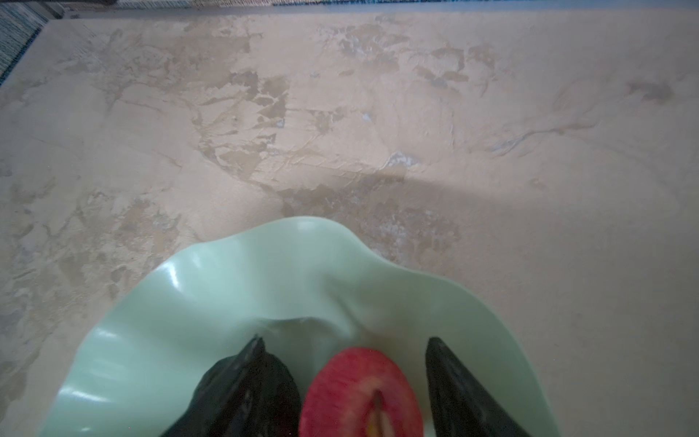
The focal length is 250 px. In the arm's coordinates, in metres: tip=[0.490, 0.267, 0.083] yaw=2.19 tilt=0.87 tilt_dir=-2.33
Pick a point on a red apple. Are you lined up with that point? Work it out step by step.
Red apple: at (360, 401)
Where the gripper would land if lowered vertically: (350, 351)
Offset right in the image ≈ 0.005 m
Offset up in the image ≈ -0.016 m
Image right, in the arm's axes = (cos(yaw), sin(yaw)) = (cos(2.19), sin(2.19)) = (-0.580, 0.814)
Image up, in the arm's axes = (-sin(yaw), cos(yaw)) = (-0.814, -0.580)
Move = offset right · image right + offset up · image up = 0.005 · (-0.580, 0.814) + (-0.016) · (-0.814, -0.580) = (0.010, 0.013) m
Target = tip + move = (0.490, 0.267) + (0.010, 0.013) = (0.500, 0.280) m
Length of the move = √(0.010² + 0.013²) = 0.016 m
Lined up (within 0.02 m)? 0.016 < 0.02, so yes
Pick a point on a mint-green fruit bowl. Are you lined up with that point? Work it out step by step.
Mint-green fruit bowl: at (289, 281)
Where the gripper would land if lowered vertically: (350, 351)
Offset right in the image ≈ -0.031 m
Offset up in the image ≈ 0.029 m
Image right, in the arm's axes = (cos(yaw), sin(yaw)) = (cos(2.19), sin(2.19)) = (-0.580, 0.814)
Image up, in the arm's axes = (-sin(yaw), cos(yaw)) = (-0.814, -0.580)
Move = offset right · image right + offset up · image up = -0.031 · (-0.580, 0.814) + 0.029 · (-0.814, -0.580) = (-0.006, -0.042) m
Target = tip + move = (0.490, 0.267) + (-0.006, -0.042) = (0.484, 0.225) m
Length of the move = √((-0.006)² + (-0.042)²) = 0.042 m
Lined up (within 0.02 m)? 0.042 ≥ 0.02, so no
